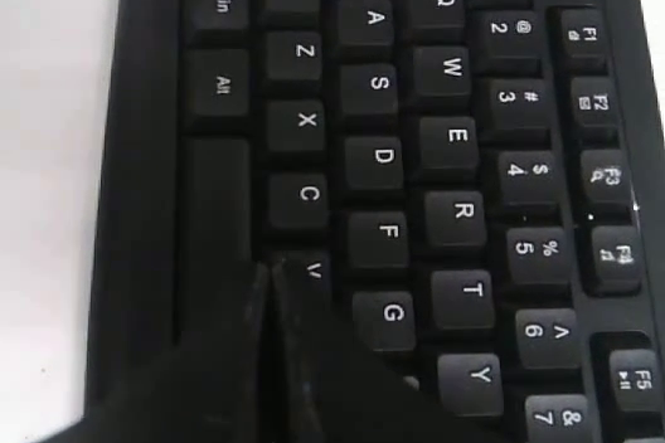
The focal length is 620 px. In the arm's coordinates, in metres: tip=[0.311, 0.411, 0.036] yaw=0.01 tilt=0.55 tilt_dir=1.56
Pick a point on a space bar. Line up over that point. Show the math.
Space bar: at (218, 228)
Where the gripper would land: (264, 330)
Gap right in the picture ~ -0.012 m
Gap up in the picture ~ 0.024 m
Picture right, in the arm's axes = (cos(yaw), sin(yaw)) = (cos(0.01), sin(0.01)) = (1.000, 0.010)
Picture up, in the arm's axes = (-sin(yaw), cos(yaw)) = (-0.010, 1.000)
Move = gap right * picture right + gap up * picture up = -0.012 * (1.000, 0.010) + 0.024 * (-0.010, 1.000) = (-0.012, 0.024) m
Target = tip + move = (0.311, 0.411) + (-0.012, 0.024) = (0.299, 0.435) m
Length of the move = sqrt((-0.012)**2 + 0.024**2) = 0.027 m
Lined up before the move (within 0.02 m)? 0.027 >= 0.02, so no
